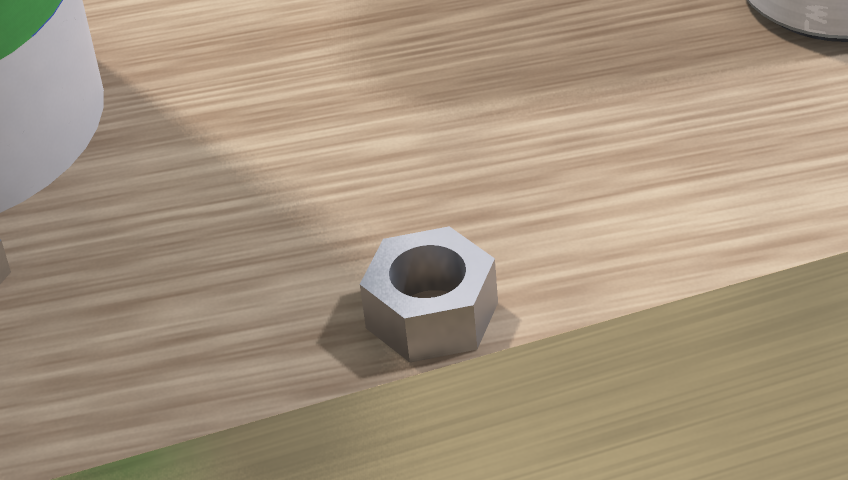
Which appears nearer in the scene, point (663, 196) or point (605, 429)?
point (605, 429)

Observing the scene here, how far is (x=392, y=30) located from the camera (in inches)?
20.42

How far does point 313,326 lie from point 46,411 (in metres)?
0.060

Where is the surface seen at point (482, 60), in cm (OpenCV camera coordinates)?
(1.5, -4.5, 50.6)

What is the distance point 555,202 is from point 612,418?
3.17 inches

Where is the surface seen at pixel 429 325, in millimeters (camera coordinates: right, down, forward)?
(1, 18, 423)

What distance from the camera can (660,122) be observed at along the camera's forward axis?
48.3 cm

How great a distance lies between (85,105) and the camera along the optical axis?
490 millimetres

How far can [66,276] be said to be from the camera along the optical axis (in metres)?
0.459

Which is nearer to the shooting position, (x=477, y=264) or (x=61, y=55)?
(x=477, y=264)

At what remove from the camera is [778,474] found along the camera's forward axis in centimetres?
38.3

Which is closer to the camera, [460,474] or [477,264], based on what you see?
[460,474]

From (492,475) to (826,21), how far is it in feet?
0.547

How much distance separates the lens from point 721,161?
47.0 cm

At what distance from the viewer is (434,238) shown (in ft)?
1.437

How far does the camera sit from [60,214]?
475 millimetres

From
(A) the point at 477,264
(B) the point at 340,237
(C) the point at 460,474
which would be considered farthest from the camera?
(B) the point at 340,237

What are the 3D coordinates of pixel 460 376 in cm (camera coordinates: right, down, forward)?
(0.7, 2.8, 40.9)

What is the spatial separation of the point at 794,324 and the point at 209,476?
12.3 cm

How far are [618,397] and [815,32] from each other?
0.138 metres

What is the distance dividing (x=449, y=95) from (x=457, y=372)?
4.22 inches

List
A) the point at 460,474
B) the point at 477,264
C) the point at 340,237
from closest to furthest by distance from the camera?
the point at 460,474 → the point at 477,264 → the point at 340,237

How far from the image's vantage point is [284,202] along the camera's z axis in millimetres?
472
